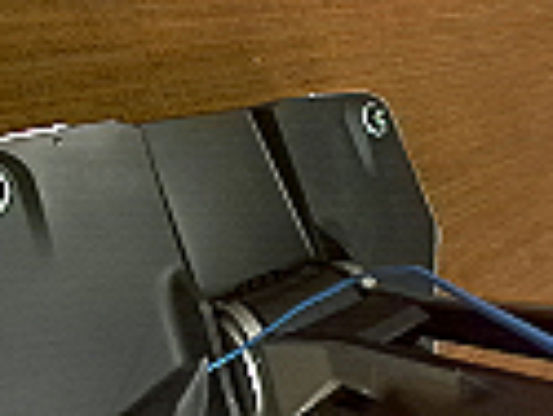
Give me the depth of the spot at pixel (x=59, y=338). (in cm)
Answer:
39.1 cm
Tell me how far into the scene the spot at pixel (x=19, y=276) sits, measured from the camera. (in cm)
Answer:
38.5 cm
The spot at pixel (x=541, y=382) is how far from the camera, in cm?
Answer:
21.2 cm
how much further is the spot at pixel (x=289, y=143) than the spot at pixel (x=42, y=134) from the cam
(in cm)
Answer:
14.6 cm
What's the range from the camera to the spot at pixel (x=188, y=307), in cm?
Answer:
42.9 cm
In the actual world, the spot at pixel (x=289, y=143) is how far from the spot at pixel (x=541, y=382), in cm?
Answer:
41.6 cm
